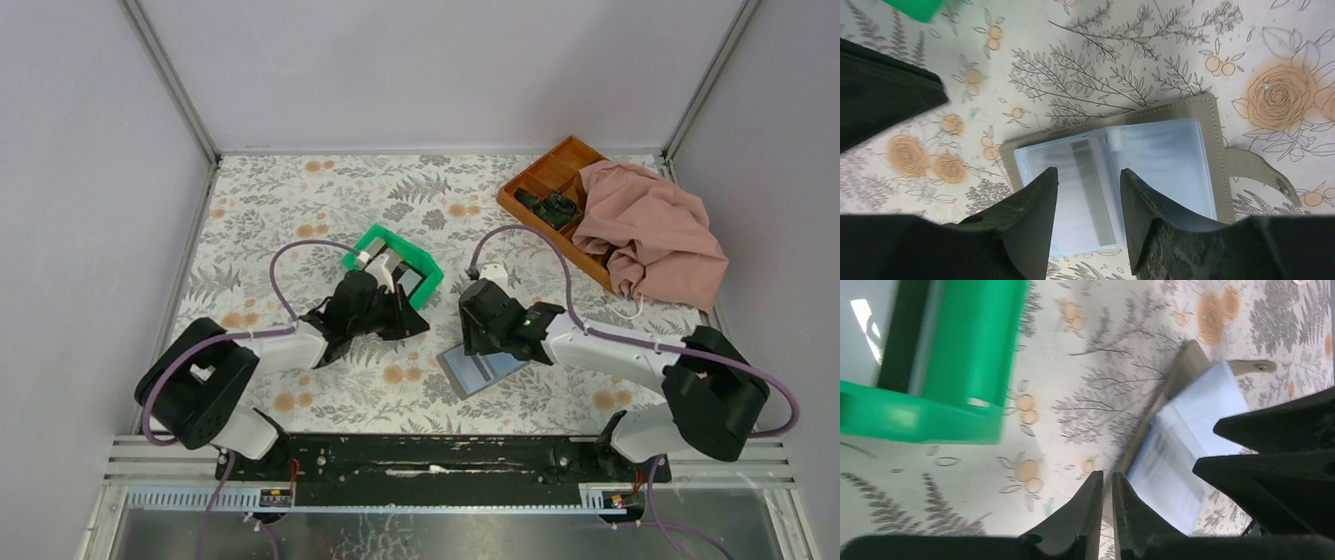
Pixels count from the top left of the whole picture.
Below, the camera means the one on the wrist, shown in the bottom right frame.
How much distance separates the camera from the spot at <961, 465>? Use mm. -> That's 156 mm.
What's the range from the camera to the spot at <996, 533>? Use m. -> The camera is 0.168 m from the spot at <996, 533>.
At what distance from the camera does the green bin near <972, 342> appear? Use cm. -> I'd say 11.5 cm.
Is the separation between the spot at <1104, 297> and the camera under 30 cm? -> yes
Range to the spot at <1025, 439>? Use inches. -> The depth is 6.9 in.
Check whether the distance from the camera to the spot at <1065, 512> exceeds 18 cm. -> no
